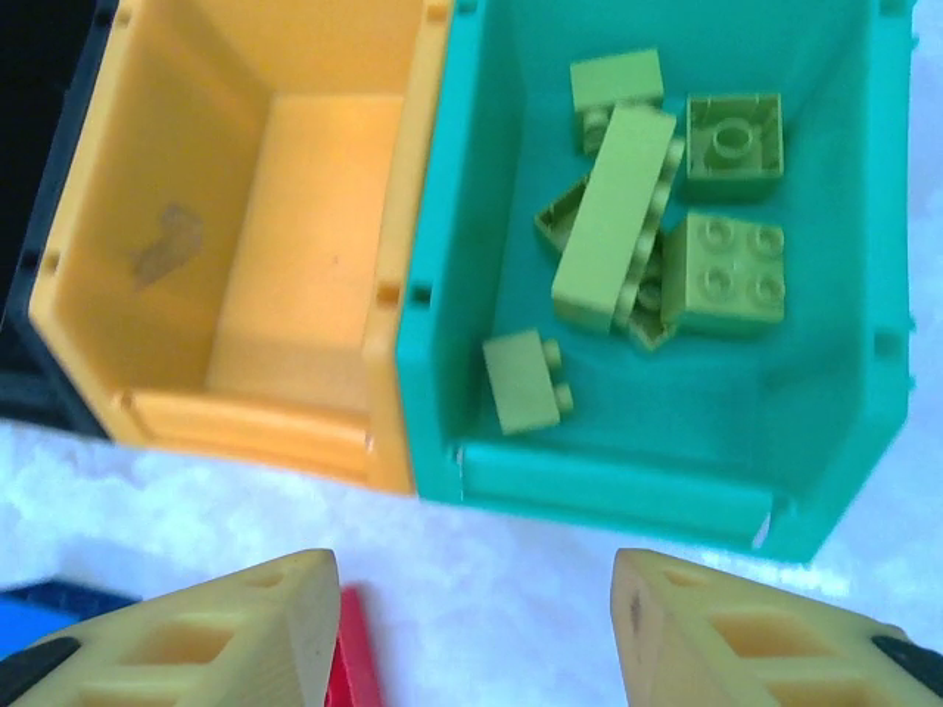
- TCP correction for the red brick at pixel 354,647 (cm): 4 to the left and 11 down
- L/R of the green bin at pixel 590,494 w.r.t. gripper: right
- the orange-yellow bin at pixel 293,265 lateral displacement (cm): 8 to the left
- gripper advance to level with the green bin at pixel 590,494 (cm): 7
